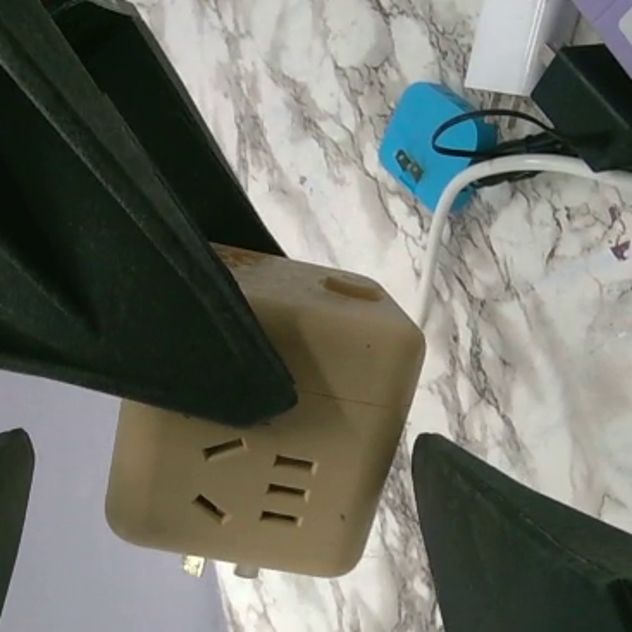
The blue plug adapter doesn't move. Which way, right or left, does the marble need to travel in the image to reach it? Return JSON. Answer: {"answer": "left"}
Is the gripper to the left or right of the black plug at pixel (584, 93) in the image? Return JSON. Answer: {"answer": "left"}
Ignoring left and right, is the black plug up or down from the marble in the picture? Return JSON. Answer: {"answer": "up"}
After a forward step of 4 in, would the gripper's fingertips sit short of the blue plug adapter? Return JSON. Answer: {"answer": true}
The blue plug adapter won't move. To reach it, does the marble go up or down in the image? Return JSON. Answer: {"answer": "up"}
